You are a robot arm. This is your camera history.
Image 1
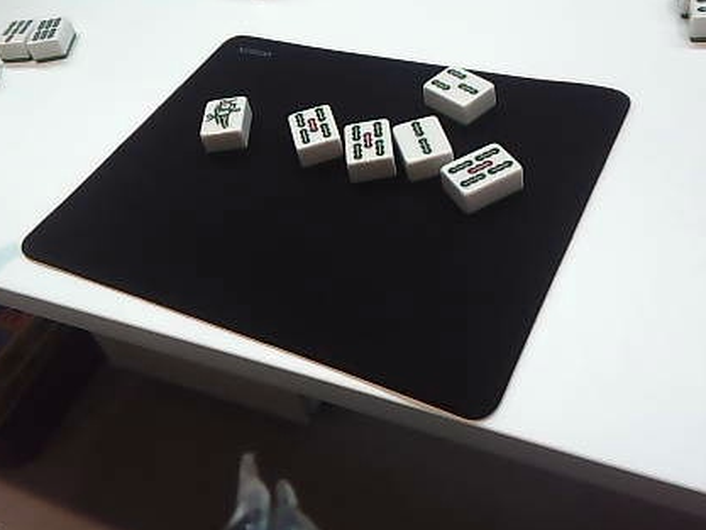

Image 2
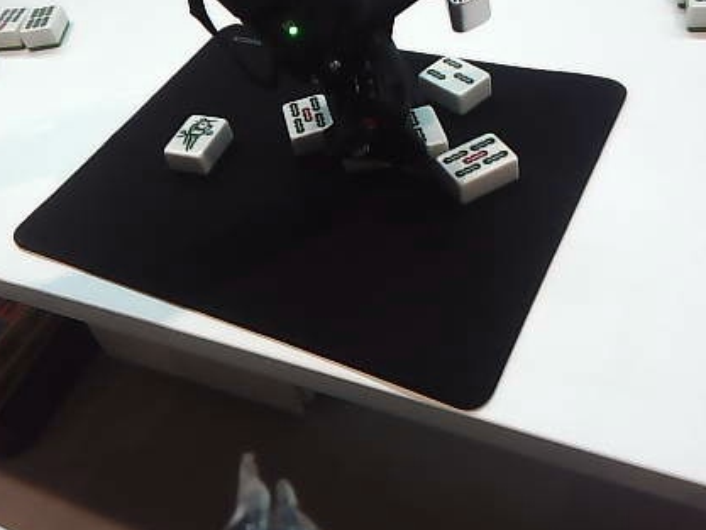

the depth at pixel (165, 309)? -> Approx. 49.1 centimetres.
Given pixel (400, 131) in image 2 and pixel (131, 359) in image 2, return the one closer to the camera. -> Pixel (400, 131) in image 2.
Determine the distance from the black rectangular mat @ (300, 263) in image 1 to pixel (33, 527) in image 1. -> Approx. 107.3 centimetres.
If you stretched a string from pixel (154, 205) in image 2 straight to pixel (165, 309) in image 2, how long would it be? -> Approx. 9.5 centimetres.
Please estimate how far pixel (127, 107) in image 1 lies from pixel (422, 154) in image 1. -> Approx. 28.9 centimetres.
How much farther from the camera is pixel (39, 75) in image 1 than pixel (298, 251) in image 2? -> 22.6 centimetres.
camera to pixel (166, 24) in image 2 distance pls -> Approx. 72.5 centimetres.
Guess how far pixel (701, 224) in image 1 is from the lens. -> Approx. 46.6 centimetres.
